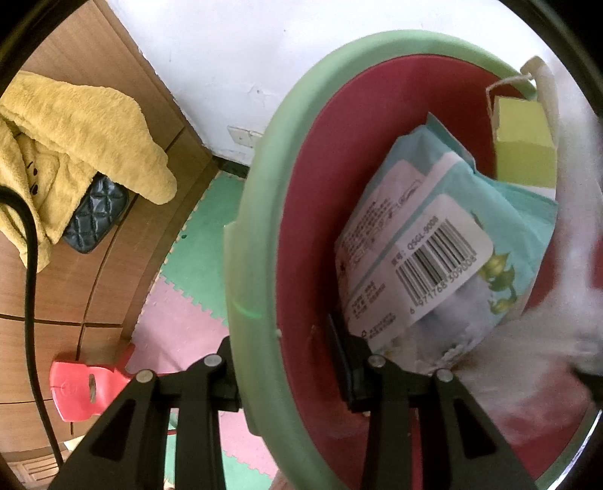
[request] does the bin near 256,211 sit further than 0.04 m away from the lens
(yes/no)
[reply] Yes.
[request] how far away is point 246,328 from the bin near 256,211
In m, please. A rough figure will do.
[reply] 0.03 m.
[request] How far is point 161,391 located from point 299,449, in m? A rough figure will do.
[reply] 0.05 m.
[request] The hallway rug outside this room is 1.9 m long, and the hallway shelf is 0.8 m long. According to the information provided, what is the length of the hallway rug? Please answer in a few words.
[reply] 1.9 m long
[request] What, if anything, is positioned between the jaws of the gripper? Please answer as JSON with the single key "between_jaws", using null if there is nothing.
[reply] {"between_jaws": "rim and wall of the green and red container"}
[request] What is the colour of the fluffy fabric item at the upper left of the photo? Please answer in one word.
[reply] Yellow
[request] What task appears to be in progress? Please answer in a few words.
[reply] Grasping a container by its rim
